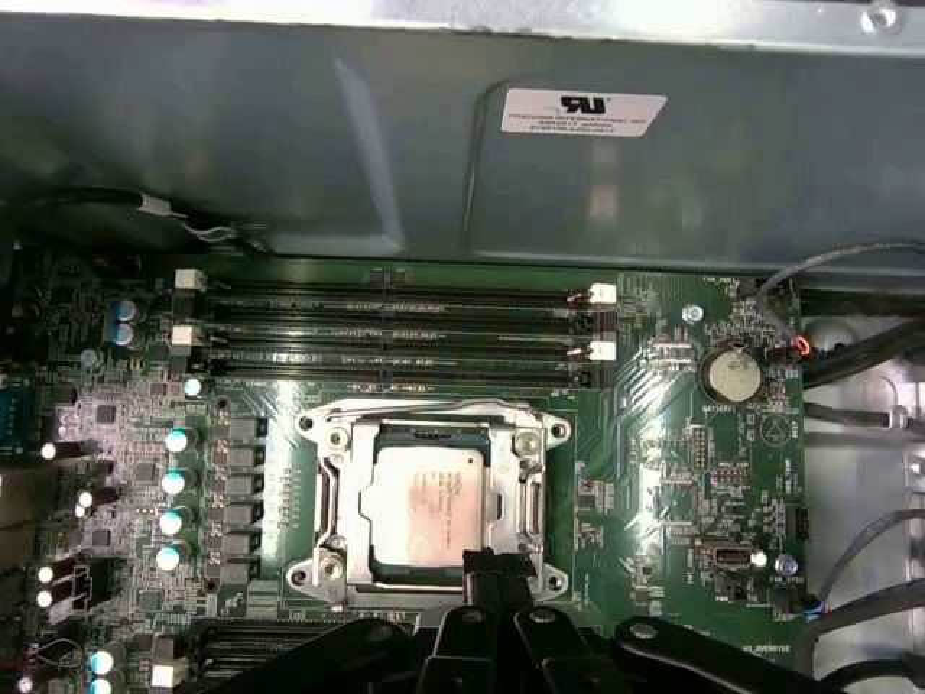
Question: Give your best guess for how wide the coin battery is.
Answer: 23 mm

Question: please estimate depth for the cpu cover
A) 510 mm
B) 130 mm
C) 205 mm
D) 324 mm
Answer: C

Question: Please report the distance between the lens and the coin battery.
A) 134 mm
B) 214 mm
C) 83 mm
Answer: B

